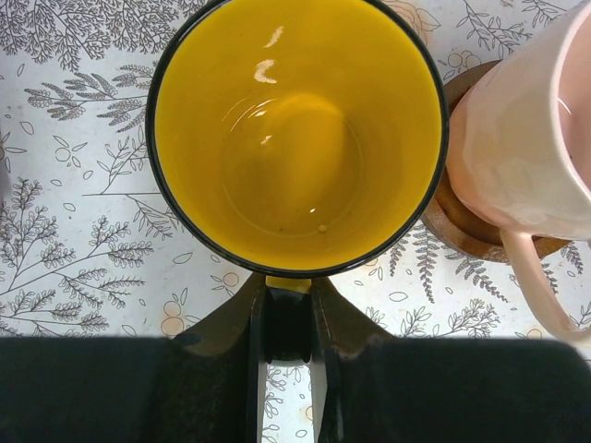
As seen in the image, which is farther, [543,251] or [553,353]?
[543,251]

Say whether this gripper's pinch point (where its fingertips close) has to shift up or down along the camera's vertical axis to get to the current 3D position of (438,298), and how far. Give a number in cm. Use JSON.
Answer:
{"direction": "down", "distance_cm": 2.2}

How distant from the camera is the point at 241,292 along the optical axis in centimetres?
11.0

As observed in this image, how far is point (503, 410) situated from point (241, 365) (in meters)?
0.042

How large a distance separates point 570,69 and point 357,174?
0.367ft

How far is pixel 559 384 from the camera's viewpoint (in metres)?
0.031

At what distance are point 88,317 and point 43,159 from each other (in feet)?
0.298

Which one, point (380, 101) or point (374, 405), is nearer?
point (374, 405)

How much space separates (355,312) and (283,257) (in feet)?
0.109

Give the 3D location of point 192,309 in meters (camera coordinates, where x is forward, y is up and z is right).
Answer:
(0.200, -0.046, -0.059)

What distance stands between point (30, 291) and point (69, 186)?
0.204 ft

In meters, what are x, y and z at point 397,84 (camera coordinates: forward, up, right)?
(0.117, 0.047, 0.033)

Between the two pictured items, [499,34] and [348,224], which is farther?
[499,34]

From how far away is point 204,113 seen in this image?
0.128m

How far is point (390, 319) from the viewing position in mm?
202

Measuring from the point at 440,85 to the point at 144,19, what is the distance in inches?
6.80

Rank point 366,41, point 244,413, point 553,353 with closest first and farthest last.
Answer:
point 553,353, point 244,413, point 366,41

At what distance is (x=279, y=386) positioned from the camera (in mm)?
202

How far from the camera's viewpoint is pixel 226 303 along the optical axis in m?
0.101

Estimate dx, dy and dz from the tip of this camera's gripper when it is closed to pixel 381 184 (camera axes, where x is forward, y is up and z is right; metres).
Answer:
(-0.016, 0.034, 0.035)

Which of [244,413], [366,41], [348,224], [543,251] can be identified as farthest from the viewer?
[543,251]

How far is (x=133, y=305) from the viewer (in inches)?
7.84

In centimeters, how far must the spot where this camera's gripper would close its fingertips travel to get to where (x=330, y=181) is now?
4.3

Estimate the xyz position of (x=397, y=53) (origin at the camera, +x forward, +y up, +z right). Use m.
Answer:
(0.110, 0.053, 0.031)

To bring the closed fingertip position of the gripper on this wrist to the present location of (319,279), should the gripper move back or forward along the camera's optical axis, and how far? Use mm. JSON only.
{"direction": "back", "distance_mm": 26}

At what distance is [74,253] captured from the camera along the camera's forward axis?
198 mm

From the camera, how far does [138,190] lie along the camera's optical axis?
0.198 metres
